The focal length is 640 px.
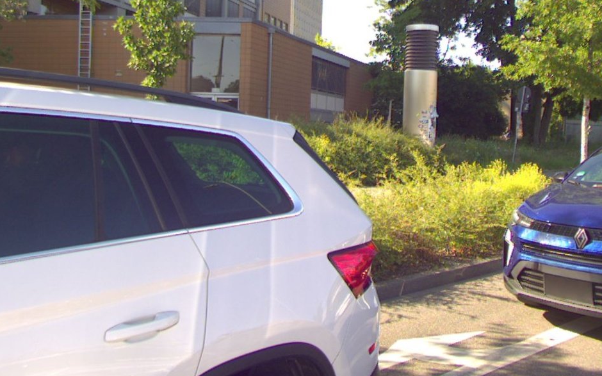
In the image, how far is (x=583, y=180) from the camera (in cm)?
581

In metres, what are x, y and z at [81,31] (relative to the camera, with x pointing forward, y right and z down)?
(23.80, -8.42, -5.77)

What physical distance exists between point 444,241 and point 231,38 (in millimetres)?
18310

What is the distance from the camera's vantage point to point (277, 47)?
24.7 metres

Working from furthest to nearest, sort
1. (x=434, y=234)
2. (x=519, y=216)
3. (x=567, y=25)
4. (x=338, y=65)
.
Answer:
(x=338, y=65) > (x=567, y=25) > (x=434, y=234) > (x=519, y=216)

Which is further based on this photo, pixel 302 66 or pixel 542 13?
pixel 302 66

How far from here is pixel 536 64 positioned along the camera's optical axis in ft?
35.2

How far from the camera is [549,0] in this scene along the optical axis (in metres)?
10.9

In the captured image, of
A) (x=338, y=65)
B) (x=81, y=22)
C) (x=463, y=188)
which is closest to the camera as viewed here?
(x=463, y=188)

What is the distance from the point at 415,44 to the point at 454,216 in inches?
443

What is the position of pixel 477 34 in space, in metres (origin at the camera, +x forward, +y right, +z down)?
(34.01, 9.52, -7.99)

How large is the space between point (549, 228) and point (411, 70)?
531 inches

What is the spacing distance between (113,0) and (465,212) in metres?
30.3

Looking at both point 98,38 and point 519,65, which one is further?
point 98,38

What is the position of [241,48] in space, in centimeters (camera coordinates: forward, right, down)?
(2253, -216, -484)

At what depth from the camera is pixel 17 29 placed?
962 inches

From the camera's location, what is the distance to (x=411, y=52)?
18.1 m

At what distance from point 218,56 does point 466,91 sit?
2098 centimetres

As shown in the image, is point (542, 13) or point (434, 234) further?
point (542, 13)

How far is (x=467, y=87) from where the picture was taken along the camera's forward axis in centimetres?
4026

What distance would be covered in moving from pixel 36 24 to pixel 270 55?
9266 mm

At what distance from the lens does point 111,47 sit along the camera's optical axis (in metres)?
23.7

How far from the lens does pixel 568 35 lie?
11.5m
